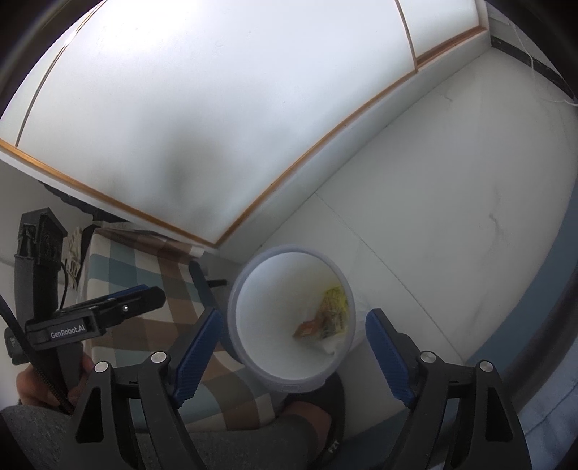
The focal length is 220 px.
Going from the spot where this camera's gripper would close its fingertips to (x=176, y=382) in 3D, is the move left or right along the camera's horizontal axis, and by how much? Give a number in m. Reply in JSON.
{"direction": "left", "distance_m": 0.044}

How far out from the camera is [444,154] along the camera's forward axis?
44.8cm

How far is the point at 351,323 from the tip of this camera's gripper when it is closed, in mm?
143

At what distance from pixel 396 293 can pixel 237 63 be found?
54.0 centimetres

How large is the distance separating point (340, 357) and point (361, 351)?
0.230m

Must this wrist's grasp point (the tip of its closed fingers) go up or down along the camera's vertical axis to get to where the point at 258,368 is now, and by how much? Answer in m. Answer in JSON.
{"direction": "down", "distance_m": 0.137}

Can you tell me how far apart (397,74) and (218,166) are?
52.8 cm

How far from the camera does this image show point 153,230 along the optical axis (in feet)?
1.347

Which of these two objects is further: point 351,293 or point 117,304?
point 351,293

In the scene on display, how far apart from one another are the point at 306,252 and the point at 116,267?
35.2cm

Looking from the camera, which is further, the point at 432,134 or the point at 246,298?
the point at 432,134

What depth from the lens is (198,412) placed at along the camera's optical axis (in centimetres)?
21.8

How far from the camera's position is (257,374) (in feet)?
0.944

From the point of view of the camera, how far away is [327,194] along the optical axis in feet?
1.945

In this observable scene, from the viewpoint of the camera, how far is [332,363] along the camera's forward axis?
24.4cm

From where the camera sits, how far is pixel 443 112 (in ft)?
1.537

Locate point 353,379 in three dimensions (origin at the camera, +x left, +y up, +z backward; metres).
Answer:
(-0.128, -0.277, -0.416)

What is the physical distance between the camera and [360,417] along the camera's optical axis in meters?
0.370

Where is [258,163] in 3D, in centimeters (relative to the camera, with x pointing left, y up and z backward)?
(7.7, 19.0, -45.0)

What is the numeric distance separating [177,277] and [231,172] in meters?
0.266

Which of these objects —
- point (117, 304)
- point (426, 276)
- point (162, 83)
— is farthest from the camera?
point (426, 276)

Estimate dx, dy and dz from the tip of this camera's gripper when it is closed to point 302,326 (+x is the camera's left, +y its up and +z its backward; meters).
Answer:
(-0.017, -0.133, -0.356)

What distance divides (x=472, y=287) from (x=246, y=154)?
1.796ft

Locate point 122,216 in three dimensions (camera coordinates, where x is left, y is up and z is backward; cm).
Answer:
(34.0, 7.0, -34.1)

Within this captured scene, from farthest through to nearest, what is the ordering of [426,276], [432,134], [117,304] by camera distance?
[432,134]
[426,276]
[117,304]

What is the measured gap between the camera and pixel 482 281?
341 mm

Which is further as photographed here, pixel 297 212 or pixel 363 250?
pixel 297 212
